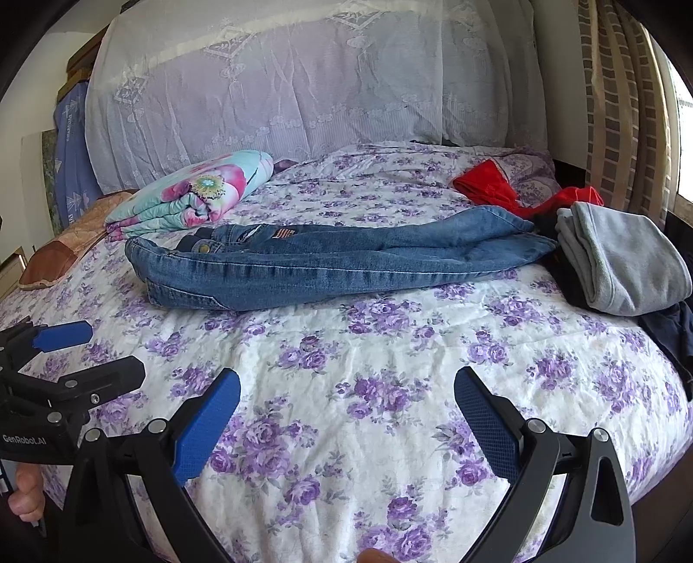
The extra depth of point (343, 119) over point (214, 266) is 47.4 centimetres.
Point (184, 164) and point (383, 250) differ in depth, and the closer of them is point (383, 250).
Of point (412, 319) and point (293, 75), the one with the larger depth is point (293, 75).
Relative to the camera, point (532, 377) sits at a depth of 18.2 centimetres.
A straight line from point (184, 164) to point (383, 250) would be 94.4 centimetres long.
